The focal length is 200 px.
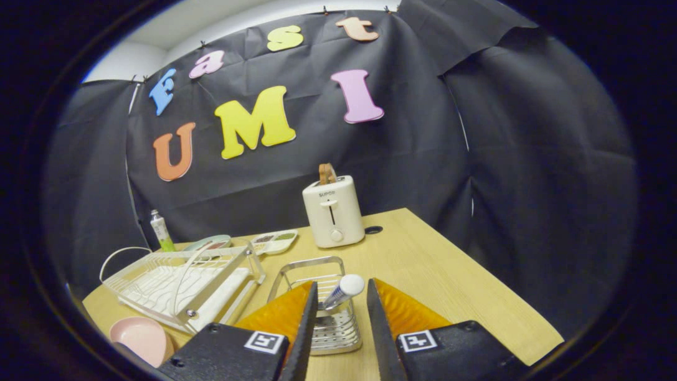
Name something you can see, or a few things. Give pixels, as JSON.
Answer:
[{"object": "basket", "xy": [319, 330]}]

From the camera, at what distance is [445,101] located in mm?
679

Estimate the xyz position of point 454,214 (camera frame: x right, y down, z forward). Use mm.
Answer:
(490, 109, 743)

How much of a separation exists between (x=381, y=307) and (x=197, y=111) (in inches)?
41.16

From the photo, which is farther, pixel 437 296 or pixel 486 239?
pixel 486 239

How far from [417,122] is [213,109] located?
865mm

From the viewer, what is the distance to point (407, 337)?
2.23 inches

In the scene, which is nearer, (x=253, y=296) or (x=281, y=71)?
(x=253, y=296)

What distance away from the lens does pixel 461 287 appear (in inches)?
7.76

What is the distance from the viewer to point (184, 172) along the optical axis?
710 mm

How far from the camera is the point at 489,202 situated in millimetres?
630

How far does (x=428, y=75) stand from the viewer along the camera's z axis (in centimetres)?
66.4

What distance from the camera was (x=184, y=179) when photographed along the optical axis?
2.357 feet

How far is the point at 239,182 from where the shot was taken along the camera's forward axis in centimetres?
72.6

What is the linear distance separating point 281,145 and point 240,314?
64.3cm

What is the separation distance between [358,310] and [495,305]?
0.177 meters

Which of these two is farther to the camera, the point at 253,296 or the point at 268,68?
the point at 268,68

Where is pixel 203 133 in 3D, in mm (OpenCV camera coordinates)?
(-592, -300, 699)
